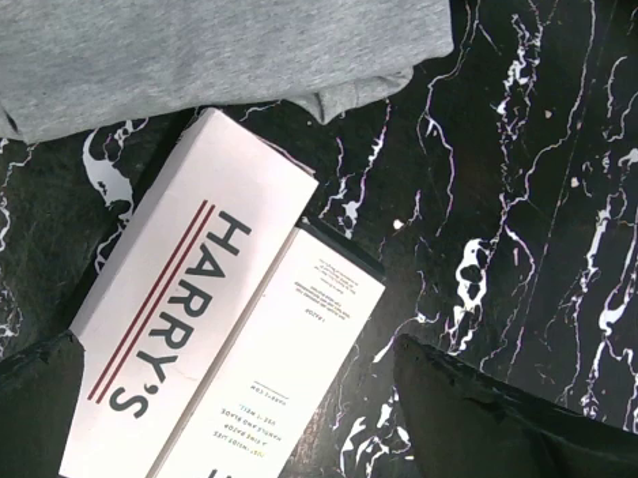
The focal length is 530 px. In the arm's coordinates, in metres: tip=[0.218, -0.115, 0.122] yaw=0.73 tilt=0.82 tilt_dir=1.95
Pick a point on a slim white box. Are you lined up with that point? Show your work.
Slim white box: at (202, 240)
Going straight down, the gripper lands at: (179, 305)
Offset right in the image ≈ 0.010 m
Offset up in the image ≈ 0.027 m
Image right, in the arm's axes = (cos(yaw), sin(yaw)) = (cos(0.73), sin(0.73)) = (0.745, 0.667)
Image up, in the arm's axes = (-sin(yaw), cos(yaw)) = (-0.667, 0.745)
Move = offset right × image right + offset up × image up = 0.010 × (0.745, 0.667) + 0.027 × (-0.667, 0.745) = (-0.011, 0.027) m
Goal = tip + move = (0.218, -0.115) + (-0.011, 0.027) = (0.207, -0.088) m
Length of the move = √((-0.011)² + 0.027²) = 0.029 m
Lined up (within 0.02 m)? 0.029 ≥ 0.02, so no
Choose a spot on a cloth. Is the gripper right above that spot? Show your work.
Cloth: at (33, 44)
Going straight down, the gripper lands at: (179, 305)
Offset right in the image ≈ -0.054 m
Offset up in the image ≈ 0.101 m
Image right, in the arm's axes = (cos(yaw), sin(yaw)) = (cos(0.73), sin(0.73)) = (0.745, 0.667)
Image up, in the arm's axes = (-sin(yaw), cos(yaw)) = (-0.667, 0.745)
Move = offset right × image right + offset up × image up = -0.054 × (0.745, 0.667) + 0.101 × (-0.667, 0.745) = (-0.108, 0.039) m
Goal = tip + move = (0.218, -0.115) + (-0.108, 0.039) = (0.110, -0.076) m
Length of the move = √((-0.108)² + 0.039²) = 0.115 m
Lined up (within 0.02 m)? 0.115 ≥ 0.02, so no
